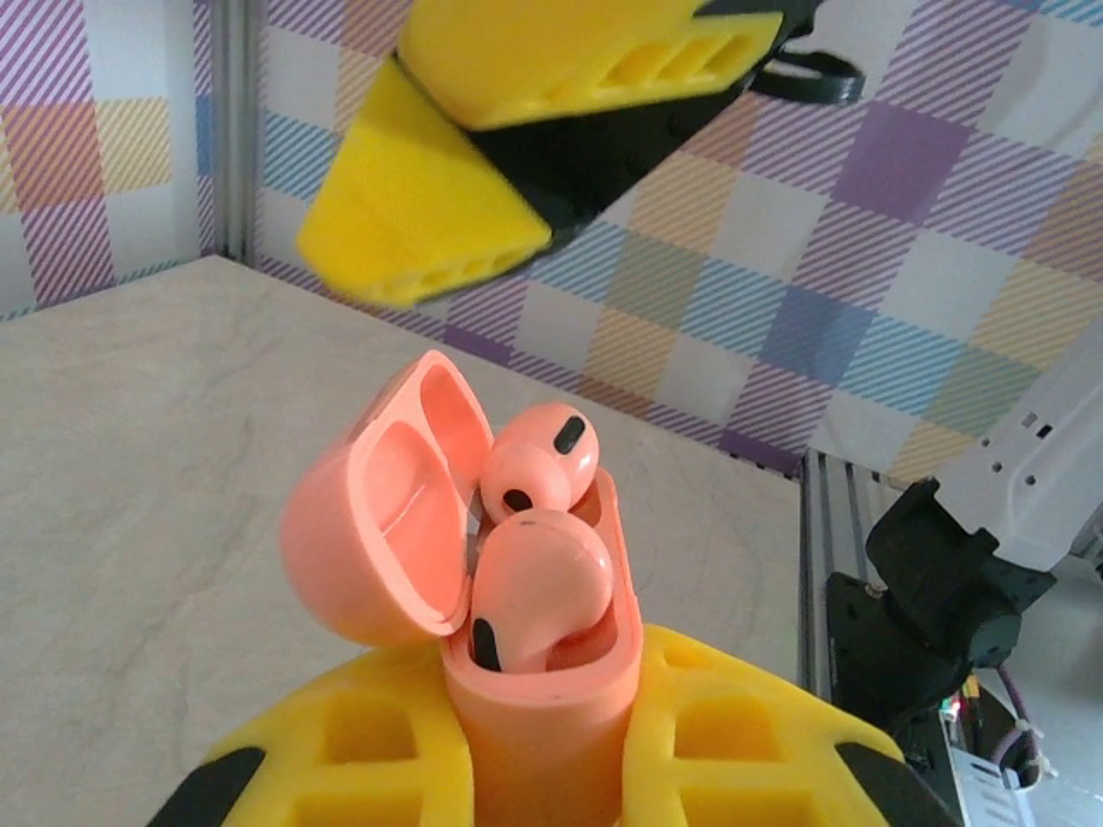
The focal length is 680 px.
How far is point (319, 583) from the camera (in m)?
0.062
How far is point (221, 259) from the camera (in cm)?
78.8
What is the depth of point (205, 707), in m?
0.344
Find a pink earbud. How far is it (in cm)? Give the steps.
Position in the image: (542, 590)
Endpoints: (473, 590), (610, 590)
Apparent size = 610 − 473 = 137 px
Real size ≈ 1.4 cm
Distance from the camera = focal length × real size / apparent size = 680 × 1.4 / 137 = 6.9 cm
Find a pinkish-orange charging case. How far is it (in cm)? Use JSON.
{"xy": [373, 541], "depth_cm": 5.9}
